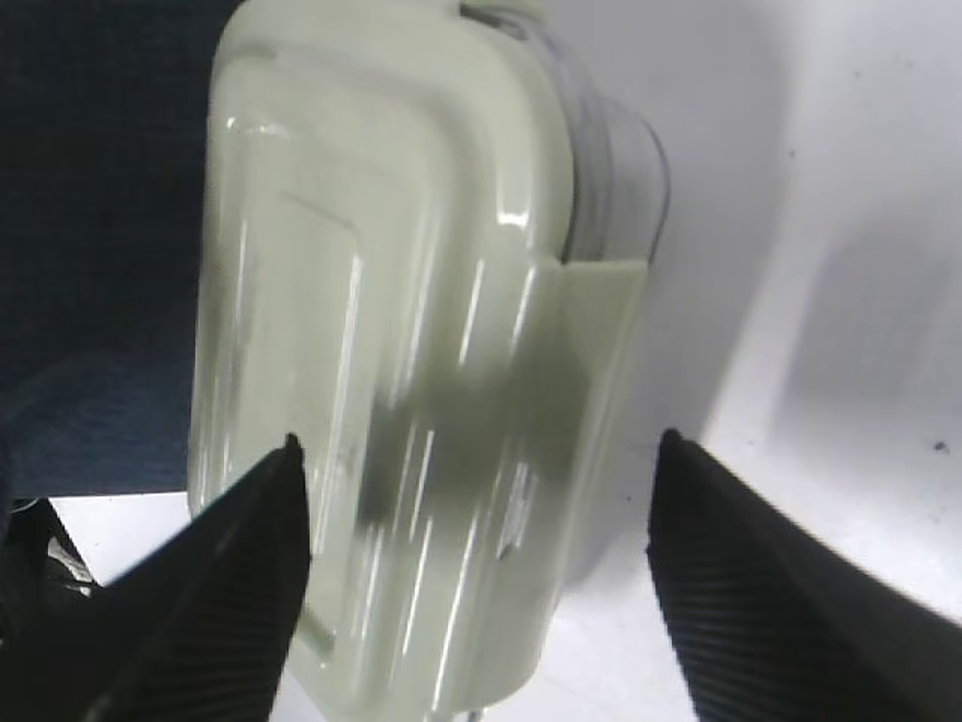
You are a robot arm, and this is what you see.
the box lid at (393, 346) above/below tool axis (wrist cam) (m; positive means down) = -0.021
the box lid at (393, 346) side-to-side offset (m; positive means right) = -0.014
